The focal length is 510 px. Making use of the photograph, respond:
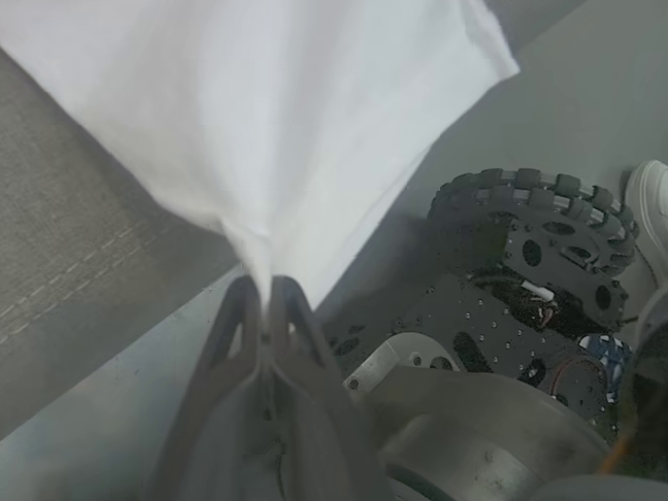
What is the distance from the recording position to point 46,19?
11.1 centimetres

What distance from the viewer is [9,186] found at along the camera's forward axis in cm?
12.1

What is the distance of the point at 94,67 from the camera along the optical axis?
11.6 cm

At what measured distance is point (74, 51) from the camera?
4.48 inches

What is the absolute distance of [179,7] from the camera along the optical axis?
124 mm

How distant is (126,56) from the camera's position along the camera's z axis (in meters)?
0.12

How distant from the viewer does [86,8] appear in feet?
0.37
